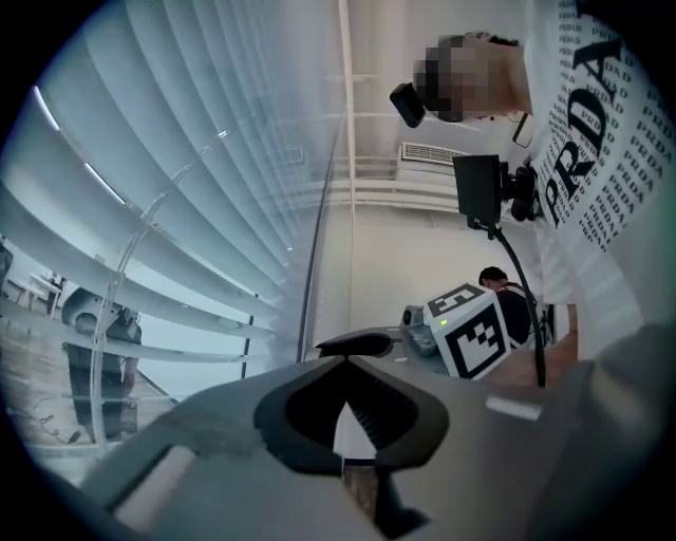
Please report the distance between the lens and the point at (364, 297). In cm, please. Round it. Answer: The point at (364, 297) sits about 158 cm away.
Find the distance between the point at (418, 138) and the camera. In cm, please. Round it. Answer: That's 149 cm.
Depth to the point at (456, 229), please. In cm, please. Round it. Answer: It's about 188 cm away.
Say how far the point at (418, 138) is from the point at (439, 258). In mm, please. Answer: Around 1486 mm.
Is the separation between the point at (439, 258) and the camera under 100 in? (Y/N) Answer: Y.
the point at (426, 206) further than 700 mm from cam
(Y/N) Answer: Y.
